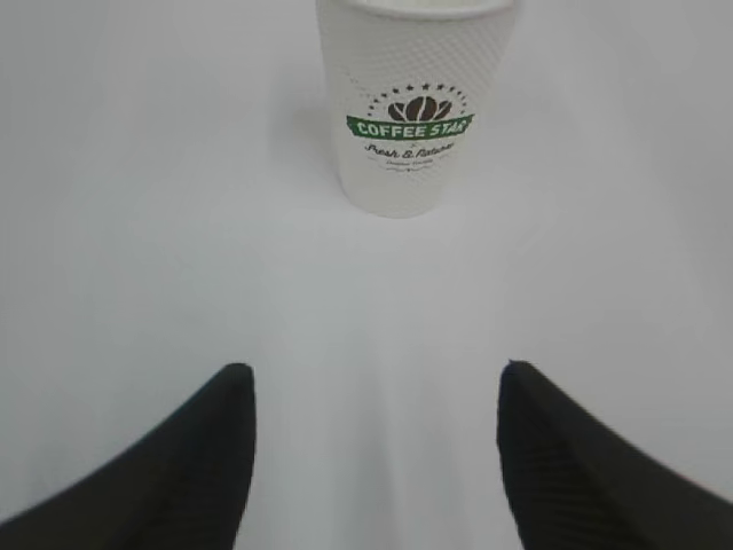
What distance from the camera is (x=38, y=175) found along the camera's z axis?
0.946 ft

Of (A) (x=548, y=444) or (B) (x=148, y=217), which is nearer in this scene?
(A) (x=548, y=444)

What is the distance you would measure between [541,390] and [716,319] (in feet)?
0.682

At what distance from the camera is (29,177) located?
0.943 feet

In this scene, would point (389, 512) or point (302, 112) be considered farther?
point (302, 112)

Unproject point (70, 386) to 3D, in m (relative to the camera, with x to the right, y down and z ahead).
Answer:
(-0.115, 0.051, 0.221)

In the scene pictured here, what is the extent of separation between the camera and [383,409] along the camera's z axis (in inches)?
8.82

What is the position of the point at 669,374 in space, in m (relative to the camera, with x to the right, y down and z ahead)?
(0.129, 0.050, 0.243)

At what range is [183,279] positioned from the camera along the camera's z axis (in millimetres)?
256

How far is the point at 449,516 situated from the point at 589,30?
1.185 ft

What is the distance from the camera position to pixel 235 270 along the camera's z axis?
0.857ft

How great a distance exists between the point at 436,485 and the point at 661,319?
5.28 inches

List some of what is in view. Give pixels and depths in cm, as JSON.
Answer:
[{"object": "cup", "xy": [414, 108], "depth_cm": 22.5}]

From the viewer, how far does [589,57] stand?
39.3 centimetres

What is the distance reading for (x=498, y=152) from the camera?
326mm

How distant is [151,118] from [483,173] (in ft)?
0.625

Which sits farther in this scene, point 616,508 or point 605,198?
point 605,198

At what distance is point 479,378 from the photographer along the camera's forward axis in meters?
0.236
